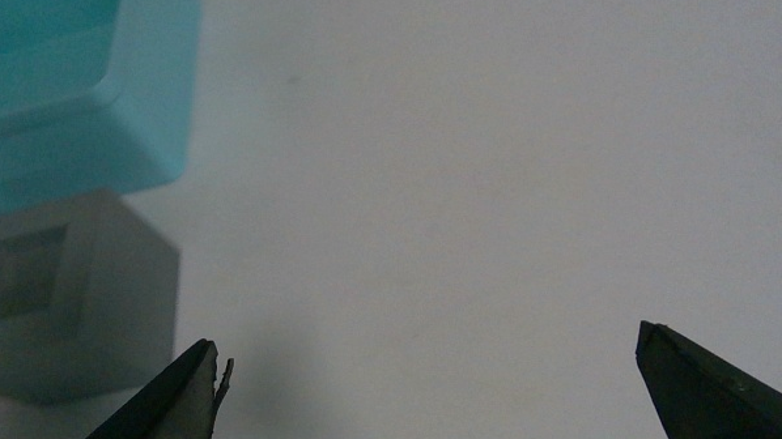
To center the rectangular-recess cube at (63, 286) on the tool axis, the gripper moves 156 millimetres left and 83 millimetres down.
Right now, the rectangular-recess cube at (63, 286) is 218 millimetres from the gripper tips.
